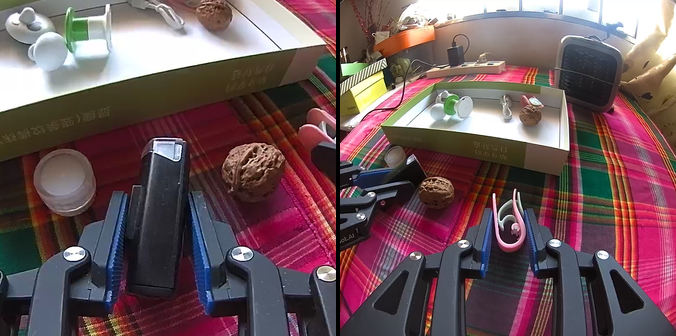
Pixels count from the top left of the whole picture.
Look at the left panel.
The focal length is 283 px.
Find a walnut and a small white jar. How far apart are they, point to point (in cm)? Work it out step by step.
Walnut: pixel (253, 172), depth ≈ 11.6 cm
Small white jar: pixel (65, 181), depth ≈ 11.4 cm
Offset across the image ≈ 8.0 cm
Depth offset = 11.6 - 11.4 = 0.2 cm
Distance = sqrt(offset across the image^2 + depth offset^2) = sqrt(8.0^2 + 0.2^2) = 8.0 cm
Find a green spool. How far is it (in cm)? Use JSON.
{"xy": [88, 30], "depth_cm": 17.9}
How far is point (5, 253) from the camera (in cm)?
10.7
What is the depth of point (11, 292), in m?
0.06
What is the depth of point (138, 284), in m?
0.09
